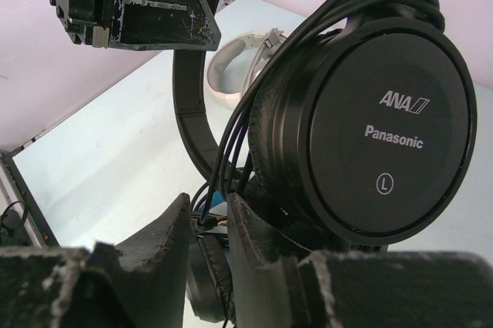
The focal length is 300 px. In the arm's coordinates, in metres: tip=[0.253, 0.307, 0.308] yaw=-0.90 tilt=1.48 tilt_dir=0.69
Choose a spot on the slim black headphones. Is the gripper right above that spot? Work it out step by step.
Slim black headphones: at (355, 114)
Going straight down, the gripper lands at: (255, 300)
Error right in the image ≈ 0.063 m
Error up in the image ≈ 0.006 m
Image right, in the arm's axes = (cos(yaw), sin(yaw)) = (cos(-0.90), sin(-0.90)) = (0.622, -0.783)
Image up, in the arm's axes = (-sin(yaw), cos(yaw)) = (0.783, 0.622)
Move = error right · image right + error up · image up = 0.063 · (0.622, -0.783) + 0.006 · (0.783, 0.622) = (0.044, -0.046) m
Target = tip + move = (0.253, 0.307) + (0.044, -0.046) = (0.297, 0.261) m
Length of the move = √(0.044² + (-0.046)²) = 0.064 m
Lined up (within 0.02 m)? 0.064 ≥ 0.02, so no
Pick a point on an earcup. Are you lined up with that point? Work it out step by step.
Earcup: at (216, 259)
Going straight down, the gripper lands at: (255, 300)
Error right in the image ≈ -0.035 m
Error up in the image ≈ 0.030 m
Image right, in the arm's axes = (cos(yaw), sin(yaw)) = (cos(-0.90), sin(-0.90)) = (0.622, -0.783)
Image up, in the arm's axes = (-sin(yaw), cos(yaw)) = (0.783, 0.622)
Move = error right · image right + error up · image up = -0.035 · (0.622, -0.783) + 0.030 · (0.783, 0.622) = (0.002, 0.046) m
Target = tip + move = (0.253, 0.307) + (0.002, 0.046) = (0.255, 0.353) m
Length of the move = √(0.002² + 0.046²) = 0.046 m
Lined up (within 0.02 m)? 0.046 ≥ 0.02, so no
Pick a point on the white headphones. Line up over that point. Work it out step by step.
White headphones: at (272, 37)
Going straight down, the gripper lands at: (255, 300)
Error right in the image ≈ 0.073 m
Error up in the image ≈ 0.394 m
Image right, in the arm's axes = (cos(yaw), sin(yaw)) = (cos(-0.90), sin(-0.90)) = (0.622, -0.783)
Image up, in the arm's axes = (-sin(yaw), cos(yaw)) = (0.783, 0.622)
Move = error right · image right + error up · image up = 0.073 · (0.622, -0.783) + 0.394 · (0.783, 0.622) = (0.354, 0.188) m
Target = tip + move = (0.253, 0.307) + (0.354, 0.188) = (0.607, 0.495) m
Length of the move = √(0.354² + 0.188²) = 0.401 m
Lined up before the move (within 0.02 m)? 0.401 ≥ 0.02, so no
